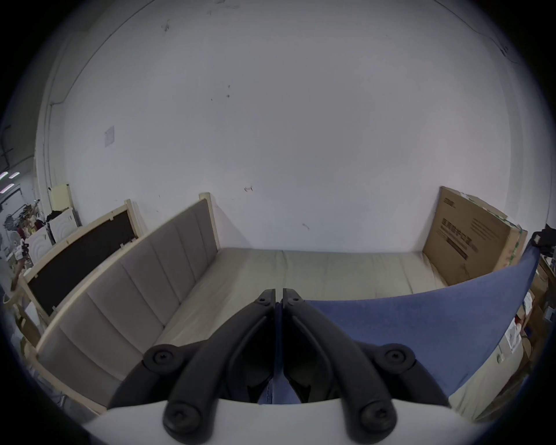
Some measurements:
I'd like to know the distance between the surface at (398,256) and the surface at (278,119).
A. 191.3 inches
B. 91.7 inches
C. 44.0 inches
C.
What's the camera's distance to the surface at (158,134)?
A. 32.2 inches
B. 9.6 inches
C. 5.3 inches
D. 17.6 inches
A.
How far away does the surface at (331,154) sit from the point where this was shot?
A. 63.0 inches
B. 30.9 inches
B.
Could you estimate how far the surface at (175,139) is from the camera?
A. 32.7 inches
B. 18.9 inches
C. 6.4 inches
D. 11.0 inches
A.
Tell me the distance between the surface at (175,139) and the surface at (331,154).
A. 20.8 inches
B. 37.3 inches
B.
